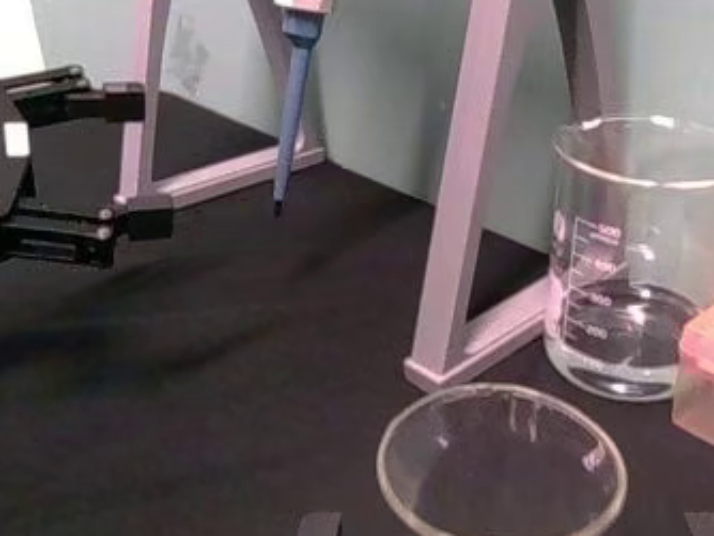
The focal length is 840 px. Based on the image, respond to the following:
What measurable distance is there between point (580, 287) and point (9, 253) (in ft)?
0.789

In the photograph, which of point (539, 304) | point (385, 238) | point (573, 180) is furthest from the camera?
point (385, 238)

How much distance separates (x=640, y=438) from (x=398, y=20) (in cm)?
33.3

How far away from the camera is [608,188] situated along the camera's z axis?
348 millimetres

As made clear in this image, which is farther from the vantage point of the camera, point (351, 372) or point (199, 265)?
point (199, 265)

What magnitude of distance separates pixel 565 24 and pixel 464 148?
87 millimetres

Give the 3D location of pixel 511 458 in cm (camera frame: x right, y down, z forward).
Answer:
(3.3, 4.0, 17.4)

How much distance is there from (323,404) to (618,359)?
0.464 ft

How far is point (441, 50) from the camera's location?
550 mm

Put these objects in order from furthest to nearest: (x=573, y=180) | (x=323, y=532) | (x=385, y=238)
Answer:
(x=385, y=238), (x=573, y=180), (x=323, y=532)

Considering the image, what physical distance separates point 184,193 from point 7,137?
0.807 feet

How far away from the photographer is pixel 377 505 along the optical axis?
343 millimetres

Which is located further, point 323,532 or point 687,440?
point 687,440

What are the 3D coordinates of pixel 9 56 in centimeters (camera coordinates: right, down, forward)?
(-40.9, -25.3, 106.6)

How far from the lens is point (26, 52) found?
107.6cm

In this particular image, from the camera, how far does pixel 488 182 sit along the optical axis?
0.377 metres

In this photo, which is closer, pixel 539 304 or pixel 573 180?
pixel 573 180

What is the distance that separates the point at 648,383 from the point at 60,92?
11.81 inches

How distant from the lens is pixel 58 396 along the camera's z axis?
1.378ft

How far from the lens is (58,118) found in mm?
400

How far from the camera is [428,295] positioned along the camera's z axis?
40.0cm

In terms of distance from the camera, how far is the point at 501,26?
0.349m

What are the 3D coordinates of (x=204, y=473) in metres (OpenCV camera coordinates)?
(-0.063, 0.087, 0.367)
